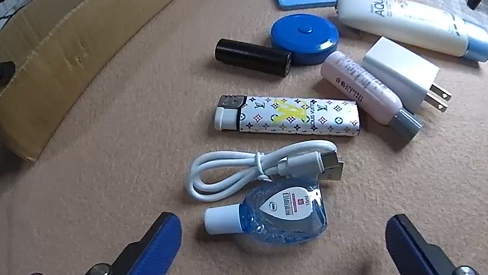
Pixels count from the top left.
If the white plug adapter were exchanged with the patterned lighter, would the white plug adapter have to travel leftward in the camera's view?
Yes
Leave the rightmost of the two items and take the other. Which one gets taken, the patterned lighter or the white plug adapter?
The patterned lighter
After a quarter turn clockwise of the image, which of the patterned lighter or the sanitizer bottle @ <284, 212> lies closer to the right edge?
The patterned lighter
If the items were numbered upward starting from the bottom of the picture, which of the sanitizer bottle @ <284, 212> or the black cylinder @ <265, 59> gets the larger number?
The black cylinder
